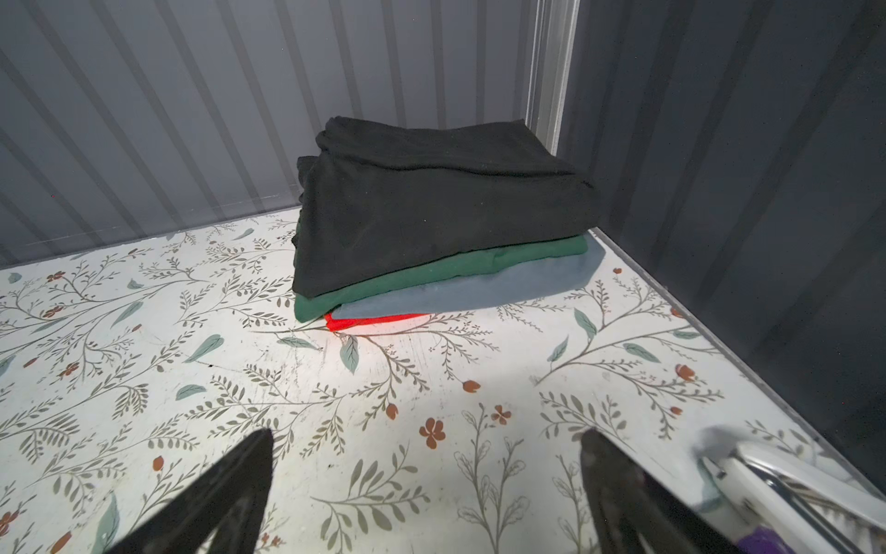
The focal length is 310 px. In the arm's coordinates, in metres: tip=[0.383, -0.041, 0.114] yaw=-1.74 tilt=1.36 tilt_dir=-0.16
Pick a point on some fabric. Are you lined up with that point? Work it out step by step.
Fabric: at (478, 262)
Spot straight below the gripper: (441, 542)
Offset right in the image ≈ 0.038 m
Offset up in the image ≈ 0.139 m
Image right, in the arm's axes = (cos(yaw), sin(yaw)) = (cos(-1.74), sin(-1.74)) = (-0.168, -0.986)
Image up, in the arm's axes = (-sin(yaw), cos(yaw)) = (0.986, -0.168)
Move = offset right × image right + offset up × image up = 0.038 × (-0.168, -0.986) + 0.139 × (0.986, -0.168) = (0.131, -0.061) m
Target = tip + move = (0.383, -0.041) + (0.131, -0.061) = (0.514, -0.102) m
Distance to move = √(0.131² + (-0.061)²) = 0.145 m
Lined up (within 0.02 m)? 0.145 ≥ 0.02, so no
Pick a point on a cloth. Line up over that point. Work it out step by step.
Cloth: at (413, 197)
Spot straight below the gripper: (441, 542)
Offset right in the image ≈ -0.008 m
Offset up in the image ≈ 0.183 m
Image right, in the arm's axes = (cos(yaw), sin(yaw)) = (cos(-1.74), sin(-1.74)) = (-0.168, -0.986)
Image up, in the arm's axes = (-sin(yaw), cos(yaw)) = (0.986, -0.168)
Move = offset right × image right + offset up × image up = -0.008 × (-0.168, -0.986) + 0.183 × (0.986, -0.168) = (0.182, -0.023) m
Target = tip + move = (0.383, -0.041) + (0.182, -0.023) = (0.565, -0.064) m
Distance to move = √(0.182² + (-0.023)²) = 0.183 m
Lined up already (within 0.02 m)? 0.183 ≥ 0.02, so no
